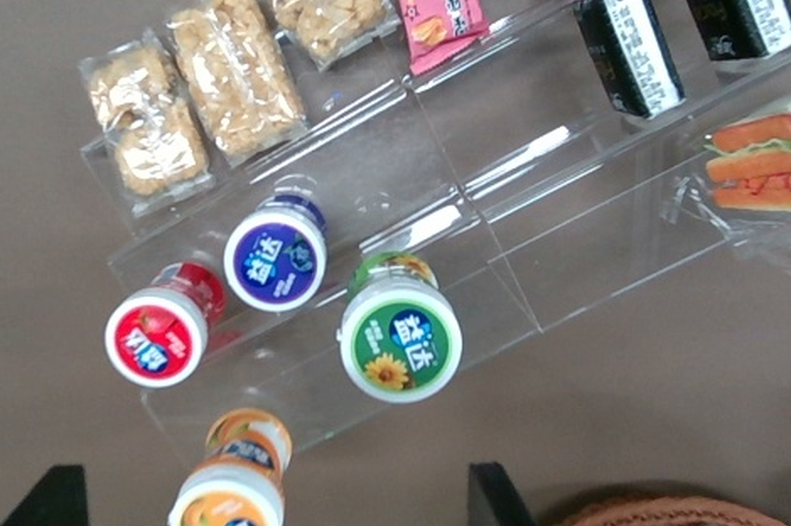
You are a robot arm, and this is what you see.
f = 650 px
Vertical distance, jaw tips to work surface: 37.0cm
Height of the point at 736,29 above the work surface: 13.5cm
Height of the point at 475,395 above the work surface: 0.0cm
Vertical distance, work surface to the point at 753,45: 14.1cm
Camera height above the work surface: 51.0cm
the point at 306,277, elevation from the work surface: 17.1cm
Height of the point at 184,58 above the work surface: 3.8cm
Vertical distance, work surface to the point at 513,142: 0.0cm
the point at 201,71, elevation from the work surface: 4.1cm
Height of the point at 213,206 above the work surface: 1.8cm
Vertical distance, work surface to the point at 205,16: 4.1cm
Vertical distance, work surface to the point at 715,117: 14.8cm
